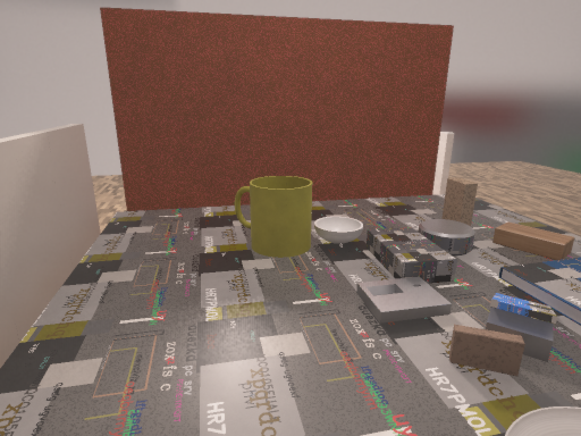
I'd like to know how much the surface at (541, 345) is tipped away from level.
About 89°.
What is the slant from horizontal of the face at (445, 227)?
About 1°.
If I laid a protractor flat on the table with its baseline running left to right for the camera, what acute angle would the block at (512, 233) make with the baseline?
About 50°.
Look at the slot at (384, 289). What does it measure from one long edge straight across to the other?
About 2cm.
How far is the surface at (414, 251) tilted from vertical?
About 90°.
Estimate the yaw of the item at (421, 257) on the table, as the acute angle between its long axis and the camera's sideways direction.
About 81°.
